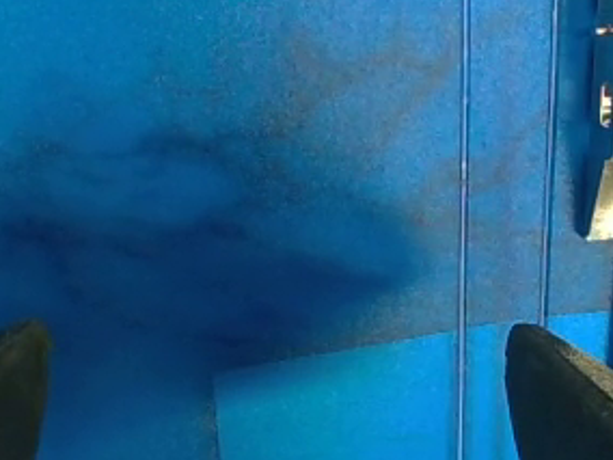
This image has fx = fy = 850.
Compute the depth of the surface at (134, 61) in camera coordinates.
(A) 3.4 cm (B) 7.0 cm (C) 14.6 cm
(C)
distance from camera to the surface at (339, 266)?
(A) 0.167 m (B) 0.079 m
(A)
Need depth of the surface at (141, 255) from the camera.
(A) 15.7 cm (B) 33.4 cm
(A)
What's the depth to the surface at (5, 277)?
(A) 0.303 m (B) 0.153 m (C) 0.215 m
(B)
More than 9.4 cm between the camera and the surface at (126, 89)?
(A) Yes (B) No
(A)
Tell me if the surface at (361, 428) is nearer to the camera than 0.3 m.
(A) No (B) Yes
(B)
